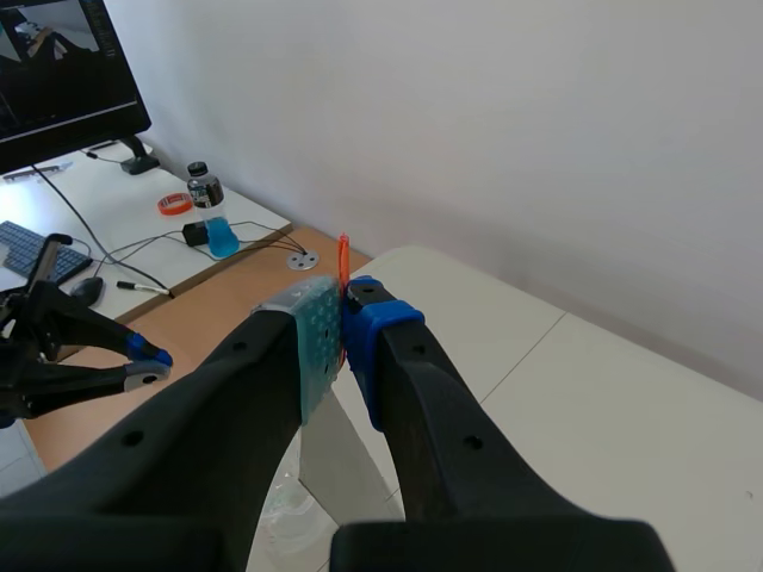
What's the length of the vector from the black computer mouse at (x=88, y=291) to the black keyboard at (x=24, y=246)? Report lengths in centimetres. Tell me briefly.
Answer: They're about 34.8cm apart.
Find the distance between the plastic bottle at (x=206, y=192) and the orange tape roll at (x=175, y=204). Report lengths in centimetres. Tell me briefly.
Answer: The distance is about 36.4cm.
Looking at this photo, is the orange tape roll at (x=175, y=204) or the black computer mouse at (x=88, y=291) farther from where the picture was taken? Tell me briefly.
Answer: The orange tape roll is the more distant one.
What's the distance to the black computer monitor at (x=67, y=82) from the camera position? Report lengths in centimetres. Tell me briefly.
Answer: About 115.9cm.
